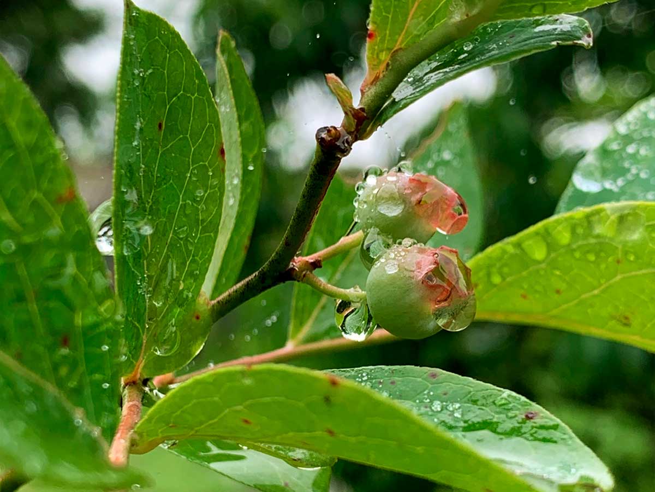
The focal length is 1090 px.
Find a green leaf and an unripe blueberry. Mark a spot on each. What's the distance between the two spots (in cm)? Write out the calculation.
Green leaf: at (236, 165), depth ≈ 10.4 cm
Unripe blueberry: at (420, 292), depth ≈ 8.3 cm
Difference in the image plane ≈ 1.9 cm
Depth difference = 10.4 - 8.3 = 2.1 cm
Straight-line distance = √(difference in the image plane² + depth difference²) = √(1.9² + 2.1²) = 2.8 cm
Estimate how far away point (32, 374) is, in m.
0.070
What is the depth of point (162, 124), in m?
0.083
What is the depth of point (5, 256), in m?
0.069
